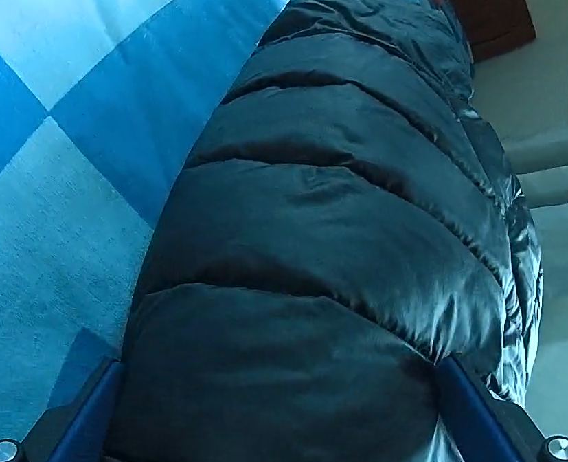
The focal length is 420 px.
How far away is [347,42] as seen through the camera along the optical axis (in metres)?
0.16

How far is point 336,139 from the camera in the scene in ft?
0.40

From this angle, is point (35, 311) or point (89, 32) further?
point (89, 32)

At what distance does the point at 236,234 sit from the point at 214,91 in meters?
0.07

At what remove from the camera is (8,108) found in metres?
0.08

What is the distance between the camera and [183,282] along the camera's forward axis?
0.10 metres

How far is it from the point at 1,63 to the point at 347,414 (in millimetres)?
117

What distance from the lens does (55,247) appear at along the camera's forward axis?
0.09 meters

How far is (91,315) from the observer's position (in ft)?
0.33

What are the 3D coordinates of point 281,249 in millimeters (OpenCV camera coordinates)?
(-1, 5, 101)

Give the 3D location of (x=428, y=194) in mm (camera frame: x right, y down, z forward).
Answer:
(43, -11, 120)

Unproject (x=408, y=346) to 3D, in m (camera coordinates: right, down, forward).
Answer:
(0.031, 0.029, 0.099)

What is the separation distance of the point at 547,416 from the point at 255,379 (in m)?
0.83

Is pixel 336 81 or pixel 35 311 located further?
pixel 336 81

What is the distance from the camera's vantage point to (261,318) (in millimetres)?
93

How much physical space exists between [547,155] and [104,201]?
108.4 centimetres

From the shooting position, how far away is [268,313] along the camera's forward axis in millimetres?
94

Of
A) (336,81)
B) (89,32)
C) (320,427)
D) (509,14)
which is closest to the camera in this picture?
(320,427)

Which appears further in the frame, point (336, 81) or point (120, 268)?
point (336, 81)

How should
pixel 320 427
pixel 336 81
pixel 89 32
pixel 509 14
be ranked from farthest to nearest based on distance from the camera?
1. pixel 509 14
2. pixel 336 81
3. pixel 89 32
4. pixel 320 427

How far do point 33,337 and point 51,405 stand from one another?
1.7 centimetres

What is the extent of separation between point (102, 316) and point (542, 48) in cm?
188.6

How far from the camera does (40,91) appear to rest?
91 millimetres
